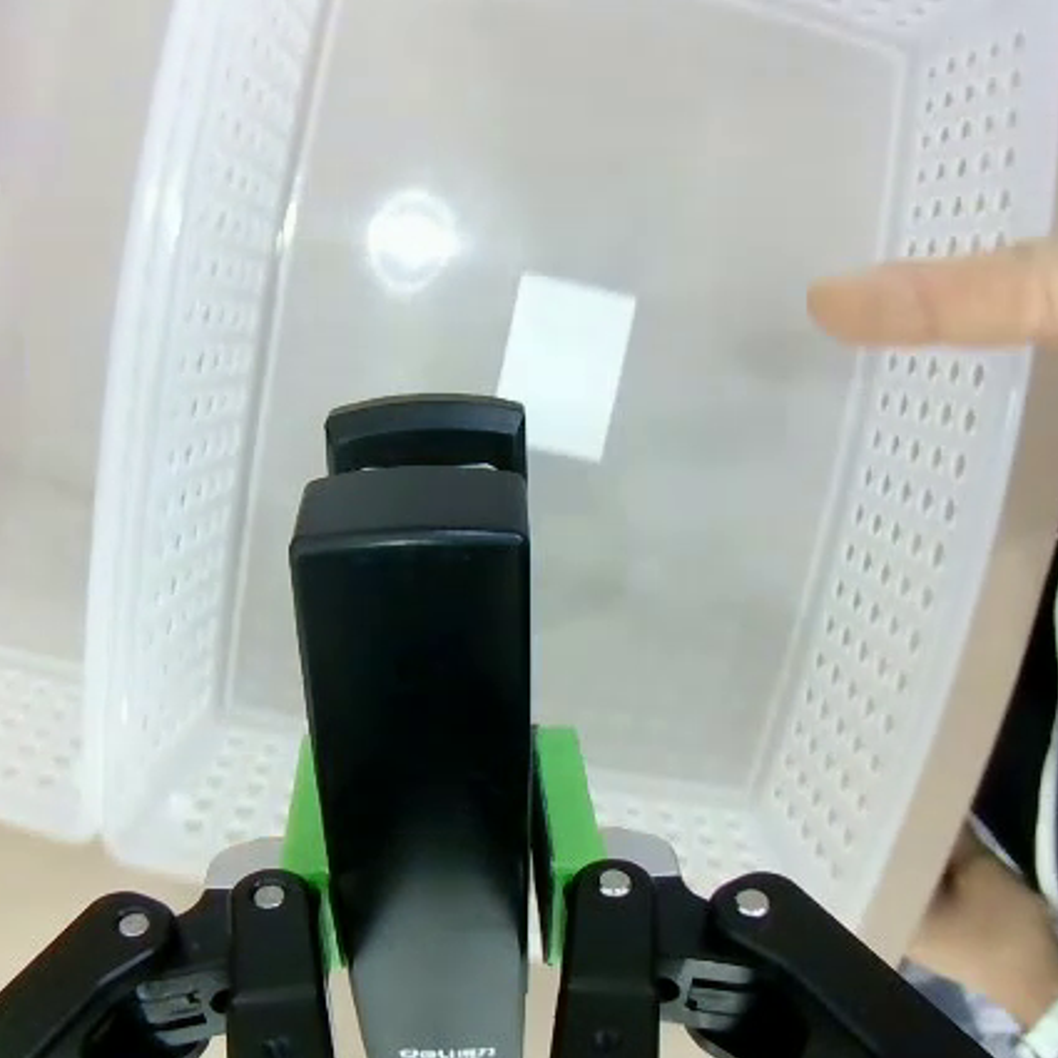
> What length does the small white label seen at column 568, row 327 have?
2.0 inches
> Find the distance between the small white label seen at column 568, row 327 and the camera.
10.3 inches
> The small white label seen at column 568, row 327: how wide?
1.4 inches
